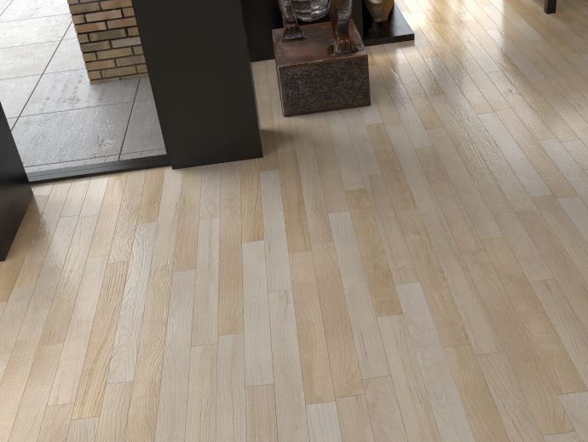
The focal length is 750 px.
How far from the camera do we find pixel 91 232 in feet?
11.7

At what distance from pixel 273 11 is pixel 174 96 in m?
1.55

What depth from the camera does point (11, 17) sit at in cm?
365

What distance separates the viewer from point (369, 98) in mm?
4388

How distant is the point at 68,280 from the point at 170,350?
2.40 feet

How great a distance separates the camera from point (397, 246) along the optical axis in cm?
319

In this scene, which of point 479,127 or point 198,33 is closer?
point 198,33

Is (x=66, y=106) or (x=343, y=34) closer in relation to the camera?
(x=66, y=106)

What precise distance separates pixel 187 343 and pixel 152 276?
496mm

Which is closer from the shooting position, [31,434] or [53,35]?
[31,434]

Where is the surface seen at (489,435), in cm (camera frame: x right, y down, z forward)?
(60, 66, 228)

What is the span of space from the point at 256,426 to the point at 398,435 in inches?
18.1

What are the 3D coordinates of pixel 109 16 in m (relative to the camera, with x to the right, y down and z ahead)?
(-0.89, -0.98, 3.68)

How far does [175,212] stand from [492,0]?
337 centimetres

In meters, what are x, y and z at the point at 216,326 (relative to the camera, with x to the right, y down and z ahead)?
(-0.30, 0.40, 2.87)

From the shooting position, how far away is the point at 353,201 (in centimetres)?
353

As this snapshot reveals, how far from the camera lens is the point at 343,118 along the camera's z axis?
4315mm

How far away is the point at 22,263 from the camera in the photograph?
340 centimetres

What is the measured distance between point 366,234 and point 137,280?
101 cm

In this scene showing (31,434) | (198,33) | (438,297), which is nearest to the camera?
(31,434)

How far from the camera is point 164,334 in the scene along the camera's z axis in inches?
113

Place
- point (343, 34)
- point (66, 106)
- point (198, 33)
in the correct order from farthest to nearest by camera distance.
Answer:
point (343, 34)
point (66, 106)
point (198, 33)

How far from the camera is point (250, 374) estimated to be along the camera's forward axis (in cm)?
262
